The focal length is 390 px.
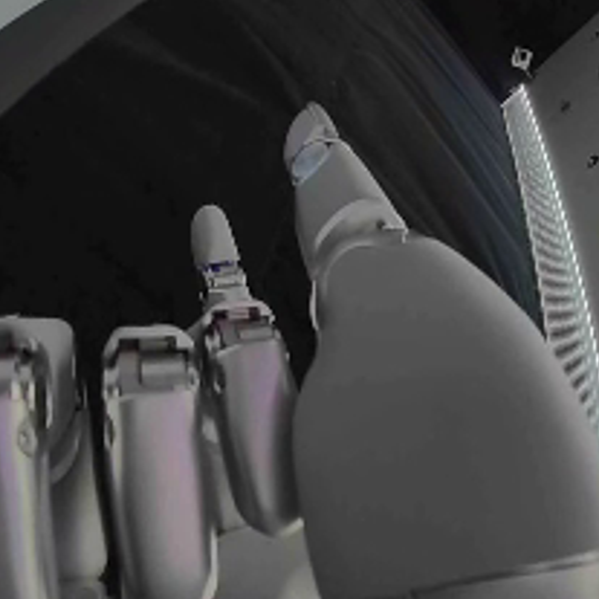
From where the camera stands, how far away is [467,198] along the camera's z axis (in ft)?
5.25

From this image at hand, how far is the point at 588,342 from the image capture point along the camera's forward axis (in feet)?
4.37

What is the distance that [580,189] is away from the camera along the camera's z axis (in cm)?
173.4

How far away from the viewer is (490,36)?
2.42 meters

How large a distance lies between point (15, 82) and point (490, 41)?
3081 millimetres

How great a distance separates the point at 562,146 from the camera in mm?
1979

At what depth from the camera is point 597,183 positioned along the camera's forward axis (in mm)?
1636

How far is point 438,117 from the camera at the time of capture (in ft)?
5.77

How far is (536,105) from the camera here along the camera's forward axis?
2.37 meters

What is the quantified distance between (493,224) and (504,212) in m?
0.25

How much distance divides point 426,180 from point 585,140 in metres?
1.30

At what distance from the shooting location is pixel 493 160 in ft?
6.92

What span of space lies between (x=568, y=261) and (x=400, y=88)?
3.421ft

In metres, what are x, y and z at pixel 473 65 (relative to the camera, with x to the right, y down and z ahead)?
(1.307, -1.427, 2.579)

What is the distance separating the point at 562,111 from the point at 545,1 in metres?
0.74

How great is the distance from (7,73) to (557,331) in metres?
1.88

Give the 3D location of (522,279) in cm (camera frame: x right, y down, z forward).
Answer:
(106.0, -7.5, 167.9)

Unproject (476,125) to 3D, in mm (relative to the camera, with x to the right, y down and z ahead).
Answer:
(1078, -854, 2156)
